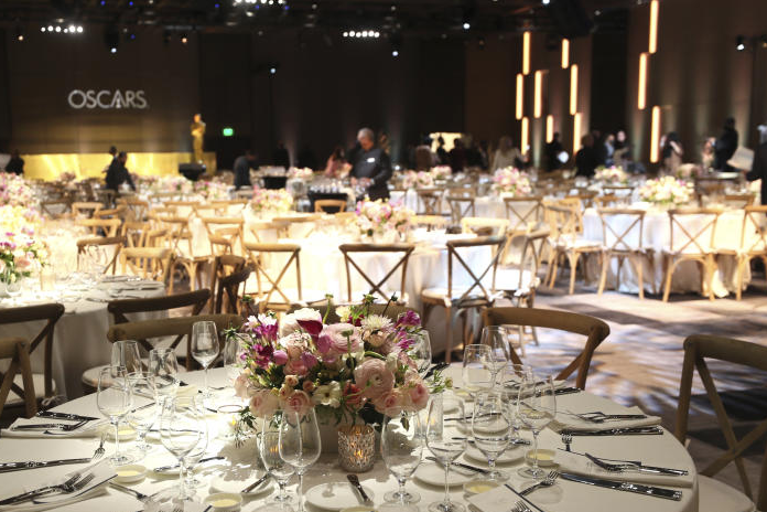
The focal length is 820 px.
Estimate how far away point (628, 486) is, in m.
1.913
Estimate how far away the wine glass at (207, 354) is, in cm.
259.4
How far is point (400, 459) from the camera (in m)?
1.845
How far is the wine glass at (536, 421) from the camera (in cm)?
213.5
